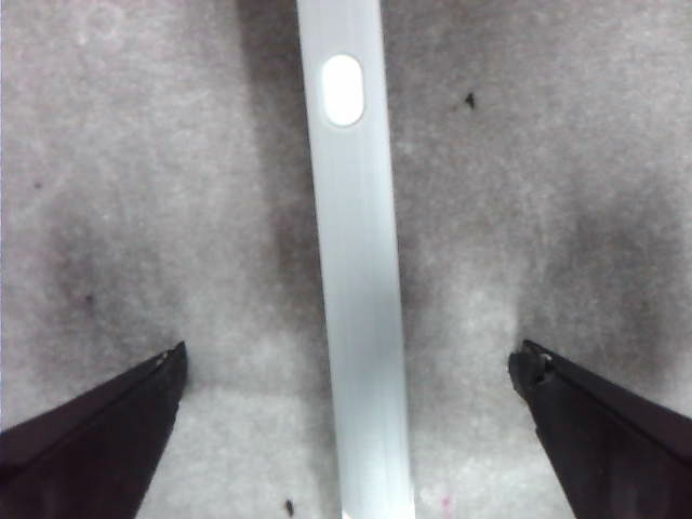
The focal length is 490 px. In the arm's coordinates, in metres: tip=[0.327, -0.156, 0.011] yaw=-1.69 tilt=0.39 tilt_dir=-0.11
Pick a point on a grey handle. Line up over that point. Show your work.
Grey handle: pixel (357, 270)
Spot straight below the gripper: (353, 359)
Offset right in the image: about 0.001 m
Offset up in the image: about 0.023 m
Image right, in the arm's axes = (cos(yaw), sin(yaw)) = (cos(-1.69), sin(-1.69)) = (-0.119, -0.993)
Image up, in the arm's axes = (-sin(yaw), cos(yaw)) = (0.993, -0.119)
Move = offset right * image right + offset up * image up = 0.001 * (-0.119, -0.993) + 0.023 * (0.993, -0.119) = (0.023, -0.004) m
New position = tip + move = (0.327, -0.156) + (0.023, -0.004) = (0.350, -0.160) m
Distance to move = sqrt(0.023^2 + (-0.004)^2) = 0.023 m
Already lined up (within 0.02 m)? 0.023 >= 0.02, so no
